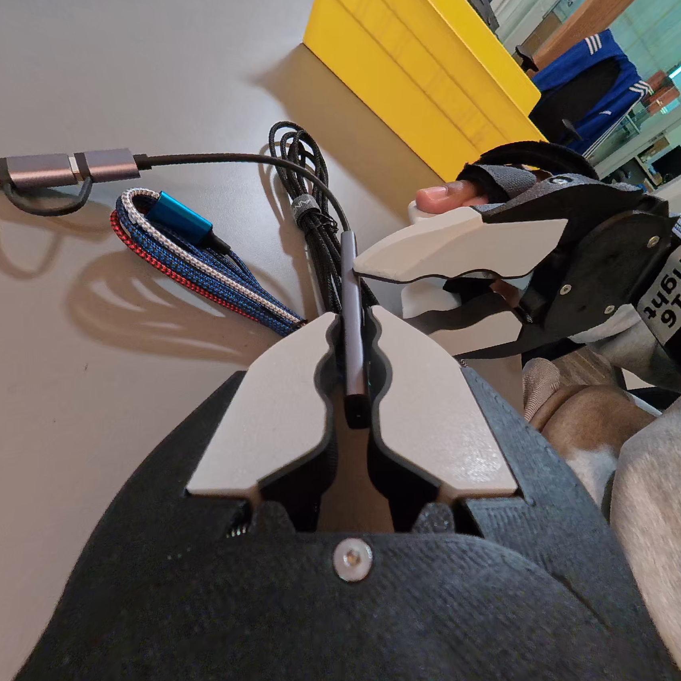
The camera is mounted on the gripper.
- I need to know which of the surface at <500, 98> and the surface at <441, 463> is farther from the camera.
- The surface at <500, 98>
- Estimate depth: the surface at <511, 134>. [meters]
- 0.327 metres
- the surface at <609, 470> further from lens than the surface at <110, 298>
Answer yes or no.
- Yes
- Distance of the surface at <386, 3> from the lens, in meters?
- 0.290 metres
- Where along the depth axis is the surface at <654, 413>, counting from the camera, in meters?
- 0.331 metres
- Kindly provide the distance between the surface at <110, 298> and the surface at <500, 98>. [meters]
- 0.374 metres
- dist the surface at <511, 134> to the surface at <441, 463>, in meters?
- 0.389 metres
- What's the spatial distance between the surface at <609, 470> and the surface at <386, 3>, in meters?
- 0.472 metres
